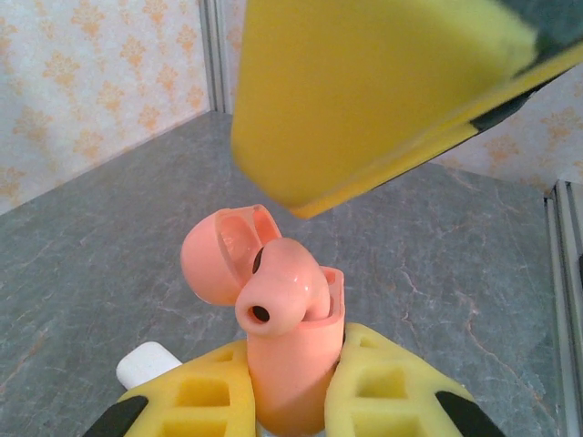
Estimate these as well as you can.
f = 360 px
Can you tell how far the coral earbud seen at (281, 294) is from the camera?
=> From where the picture was taken, the coral earbud seen at (281, 294) is about 62 mm away.
What's the z-distance of the open coral case seen at (293, 360) from the camera?
=> Along the camera's viewing axis, the open coral case seen at (293, 360) is 68 mm out.
Between the point at (85, 197) and the point at (265, 347), which is further from where the shot was taken?
=> Looking at the point at (265, 347) and the point at (85, 197), the one further back is the point at (85, 197).
How far back from the lens is the point at (163, 351)?
=> Relative to the camera, the point at (163, 351) sits at a depth of 328 mm.
How far does the open coral case seen at (293, 360) sit from the coral earbud seen at (281, 294)?
=> The distance separating the coral earbud seen at (281, 294) and the open coral case seen at (293, 360) is roughly 16 mm.
Tell me how far into the scene the point at (40, 417) sits, measured from the camera.
=> The camera's distance to the point at (40, 417) comes out to 296 mm.
Which is farther out, the point at (357, 353) or the point at (563, 167)?
=> Measured from the camera, the farther of the point at (357, 353) and the point at (563, 167) is the point at (563, 167).
